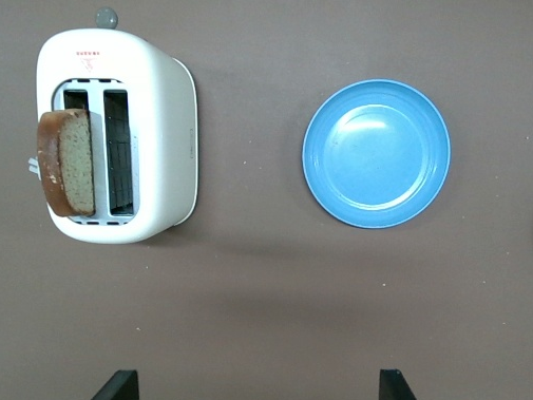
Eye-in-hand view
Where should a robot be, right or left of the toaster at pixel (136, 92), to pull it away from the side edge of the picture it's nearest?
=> right
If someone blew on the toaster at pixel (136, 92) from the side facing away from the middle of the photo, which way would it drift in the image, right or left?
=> right
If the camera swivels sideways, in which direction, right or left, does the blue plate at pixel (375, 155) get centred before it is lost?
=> right
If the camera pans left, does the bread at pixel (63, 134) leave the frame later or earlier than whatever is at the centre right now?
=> later
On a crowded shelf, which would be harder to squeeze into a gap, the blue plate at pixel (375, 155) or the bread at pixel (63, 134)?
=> the blue plate
